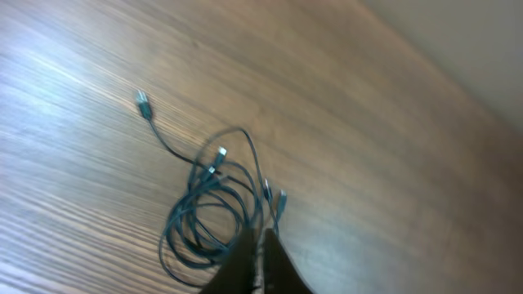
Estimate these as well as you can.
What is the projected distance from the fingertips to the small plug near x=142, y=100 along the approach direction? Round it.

10 inches

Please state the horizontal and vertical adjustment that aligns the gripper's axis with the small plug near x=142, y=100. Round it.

left by 6 inches; down by 1 inch

